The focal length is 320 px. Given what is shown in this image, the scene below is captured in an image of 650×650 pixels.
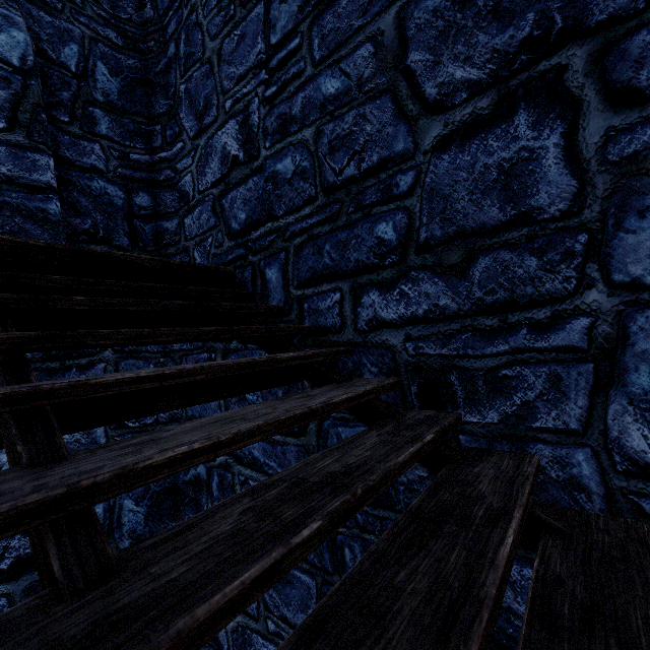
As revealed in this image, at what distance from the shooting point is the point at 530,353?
1729mm

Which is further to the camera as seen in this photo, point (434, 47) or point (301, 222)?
point (301, 222)

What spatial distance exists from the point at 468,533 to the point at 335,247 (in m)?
2.00

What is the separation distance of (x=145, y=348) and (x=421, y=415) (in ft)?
11.4

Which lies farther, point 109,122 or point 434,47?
point 109,122

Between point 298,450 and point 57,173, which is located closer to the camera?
point 298,450

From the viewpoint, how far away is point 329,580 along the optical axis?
2611 mm

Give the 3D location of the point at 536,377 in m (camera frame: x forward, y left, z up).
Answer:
(1.71, -1.12, -0.28)

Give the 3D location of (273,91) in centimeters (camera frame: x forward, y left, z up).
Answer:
(292, 46, 209)

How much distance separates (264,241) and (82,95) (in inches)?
117

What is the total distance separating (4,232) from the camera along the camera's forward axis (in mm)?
2908

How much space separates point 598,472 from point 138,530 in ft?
14.3

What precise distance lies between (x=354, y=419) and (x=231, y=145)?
116 inches

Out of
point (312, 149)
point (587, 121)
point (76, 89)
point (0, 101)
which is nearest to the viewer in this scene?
point (587, 121)

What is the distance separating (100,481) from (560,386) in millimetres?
1938

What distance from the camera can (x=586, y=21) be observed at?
156 cm

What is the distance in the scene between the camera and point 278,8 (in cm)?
286

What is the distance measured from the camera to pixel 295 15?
2.74 metres

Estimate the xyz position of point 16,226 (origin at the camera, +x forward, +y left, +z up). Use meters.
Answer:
(2.97, 2.81, 0.89)

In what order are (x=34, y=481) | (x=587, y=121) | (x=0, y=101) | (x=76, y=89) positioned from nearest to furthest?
(x=34, y=481), (x=587, y=121), (x=0, y=101), (x=76, y=89)

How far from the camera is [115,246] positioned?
12.5 feet

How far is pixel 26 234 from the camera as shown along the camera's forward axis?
3.02m

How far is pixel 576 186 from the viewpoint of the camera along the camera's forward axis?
1599mm
